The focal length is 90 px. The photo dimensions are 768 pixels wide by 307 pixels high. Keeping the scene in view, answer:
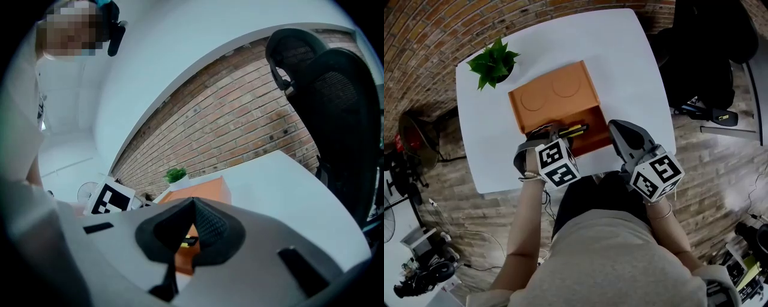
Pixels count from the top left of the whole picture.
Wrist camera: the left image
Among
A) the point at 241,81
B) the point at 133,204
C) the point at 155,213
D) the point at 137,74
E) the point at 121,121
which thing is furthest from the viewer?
the point at 121,121

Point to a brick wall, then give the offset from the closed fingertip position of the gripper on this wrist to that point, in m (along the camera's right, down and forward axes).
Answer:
(240, 126), offset (0.330, -0.229, 0.460)

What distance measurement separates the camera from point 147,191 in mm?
1357

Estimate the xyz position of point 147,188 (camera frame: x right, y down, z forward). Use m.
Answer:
(-0.728, 0.584, 1.325)

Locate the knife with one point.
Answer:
(187,241)

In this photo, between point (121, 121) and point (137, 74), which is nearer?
point (137, 74)

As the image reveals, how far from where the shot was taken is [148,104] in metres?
0.69

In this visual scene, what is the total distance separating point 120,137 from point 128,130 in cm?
31.7

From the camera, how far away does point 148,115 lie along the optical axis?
824 millimetres

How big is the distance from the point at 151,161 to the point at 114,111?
0.96 metres

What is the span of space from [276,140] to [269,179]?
41.3 cm

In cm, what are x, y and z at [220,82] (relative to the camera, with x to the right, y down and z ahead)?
(19.7, -50.1, 53.9)

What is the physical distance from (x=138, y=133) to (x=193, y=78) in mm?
918

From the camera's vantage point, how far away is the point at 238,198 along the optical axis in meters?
0.27

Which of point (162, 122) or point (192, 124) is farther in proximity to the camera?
point (162, 122)

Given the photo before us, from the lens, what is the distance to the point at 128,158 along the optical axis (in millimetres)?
1390

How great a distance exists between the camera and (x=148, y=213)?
0.202 feet

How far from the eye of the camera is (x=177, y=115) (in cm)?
75.8

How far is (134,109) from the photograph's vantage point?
0.79 metres
